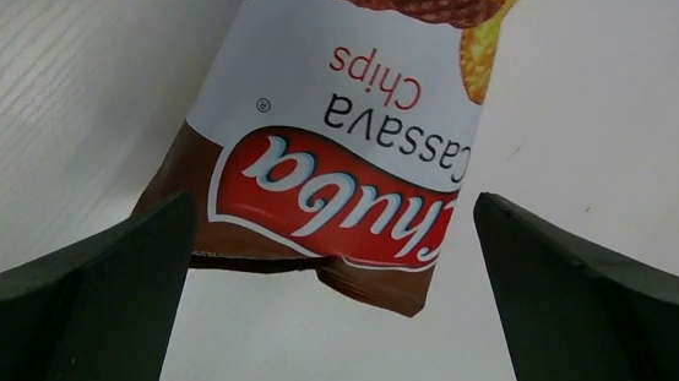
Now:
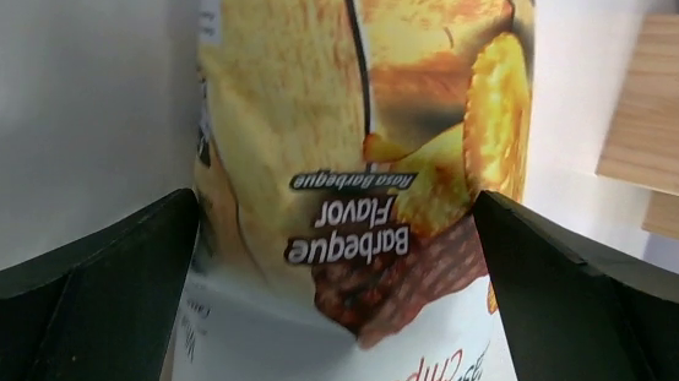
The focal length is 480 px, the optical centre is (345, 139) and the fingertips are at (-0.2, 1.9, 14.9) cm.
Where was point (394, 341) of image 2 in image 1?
[352, 10]
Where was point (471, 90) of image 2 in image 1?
out of view
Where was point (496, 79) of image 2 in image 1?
out of view
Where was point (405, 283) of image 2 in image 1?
out of view
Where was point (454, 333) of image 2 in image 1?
[413, 60]
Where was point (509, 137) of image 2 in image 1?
out of view
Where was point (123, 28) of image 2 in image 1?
out of view
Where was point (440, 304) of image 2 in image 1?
[407, 22]
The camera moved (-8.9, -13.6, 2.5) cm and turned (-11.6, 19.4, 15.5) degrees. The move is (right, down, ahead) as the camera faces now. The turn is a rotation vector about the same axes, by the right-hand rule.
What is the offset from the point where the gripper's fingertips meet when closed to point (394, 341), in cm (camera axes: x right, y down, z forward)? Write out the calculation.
Match in image 1: (352, 10)
Lens distortion: small
Without the rotation = (352, 10) rotated by (11.6, -19.4, -15.5) degrees = (122, -88)
Shift in y = -88 - 341 = -429 px
Pixels from centre = -88 - 139 = -227 px
Depth = (focal length * move down - pixels from centre * move ahead) / shift = (480 * (-13.6) - (-227) * 2.5) / (-429) = (-6528 - (-567.5)) / (-429) = -5960.5 / (-429) = 13.9 cm
Right of the camera = (x - centre x) * depth / focal length = (394 - 345) * 13.9 / 480 = 1.4 cm
Down from the camera = (y - centre y) * depth / focal length = (341 - 139) * 13.9 / 480 = 5.8 cm
From the fingertips = (right, down, depth) - fingertips = (1.4, 5.8, 13.9) - (-0.2, 1.9, 14.9) = (1.6, 3.9, -1.0) cm
Would closing now pinch that exact spot? maybe
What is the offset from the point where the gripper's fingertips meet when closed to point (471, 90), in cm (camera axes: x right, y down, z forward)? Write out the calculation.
Match in image 1: out of view, so can't triangulate
Estimated depth: about 13.2 cm
Right of the camera = (x - centre x) * depth / focal length = (471 - 345) * 13.2 / 480 = 3.5 cm
Down from the camera = (y - centre y) * depth / focal length = (90 - 139) * 13.2 / 480 = -1.3 cm
From the fingertips = (right, down, depth) - fingertips = (3.5, -1.3, 13.2) - (-0.2, 1.9, 14.9) = (3.7, -3.2, -1.7) cm
Would closing now pinch that exact spot? no
